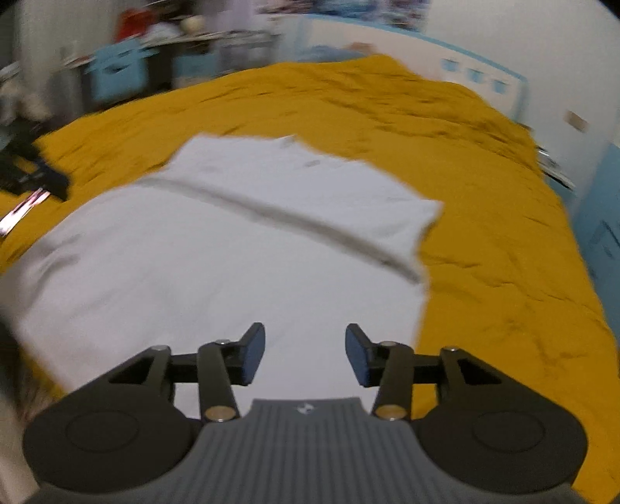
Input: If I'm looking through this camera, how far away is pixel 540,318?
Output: around 33.7 cm
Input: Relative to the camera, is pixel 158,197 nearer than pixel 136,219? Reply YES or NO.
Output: NO
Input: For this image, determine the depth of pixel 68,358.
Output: around 19.2 cm
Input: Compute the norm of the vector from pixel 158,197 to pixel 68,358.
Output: around 28.5 cm
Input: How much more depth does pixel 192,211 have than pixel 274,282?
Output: around 8.0 cm
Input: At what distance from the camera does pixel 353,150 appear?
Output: around 67.2 cm
